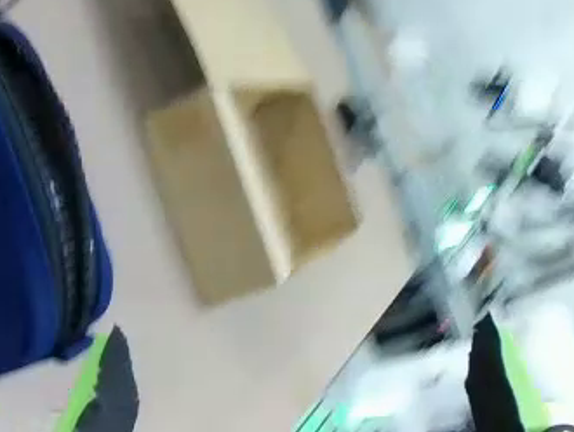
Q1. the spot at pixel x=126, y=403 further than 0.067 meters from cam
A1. Yes.

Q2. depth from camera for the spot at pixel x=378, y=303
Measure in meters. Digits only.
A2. 0.97

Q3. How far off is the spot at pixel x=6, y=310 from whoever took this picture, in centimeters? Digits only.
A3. 31

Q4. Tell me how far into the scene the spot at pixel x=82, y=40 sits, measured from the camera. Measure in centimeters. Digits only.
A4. 52

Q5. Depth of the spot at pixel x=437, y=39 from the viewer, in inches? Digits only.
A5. 132

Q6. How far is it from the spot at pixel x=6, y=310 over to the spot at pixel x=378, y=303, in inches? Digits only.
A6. 29

